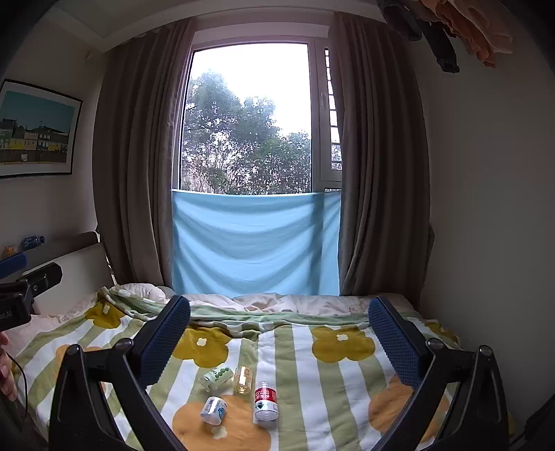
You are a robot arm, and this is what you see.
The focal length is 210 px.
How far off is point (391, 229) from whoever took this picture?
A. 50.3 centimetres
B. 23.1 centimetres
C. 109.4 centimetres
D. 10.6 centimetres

C

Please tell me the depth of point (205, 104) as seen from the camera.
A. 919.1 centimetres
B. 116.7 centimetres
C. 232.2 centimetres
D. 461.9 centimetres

B

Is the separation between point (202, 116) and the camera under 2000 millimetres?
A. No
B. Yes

B

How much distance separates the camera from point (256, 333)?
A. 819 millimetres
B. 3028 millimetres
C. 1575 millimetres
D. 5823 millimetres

A

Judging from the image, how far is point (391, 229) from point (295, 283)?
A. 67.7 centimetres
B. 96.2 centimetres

A

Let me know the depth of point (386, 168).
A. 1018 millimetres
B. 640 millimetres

A

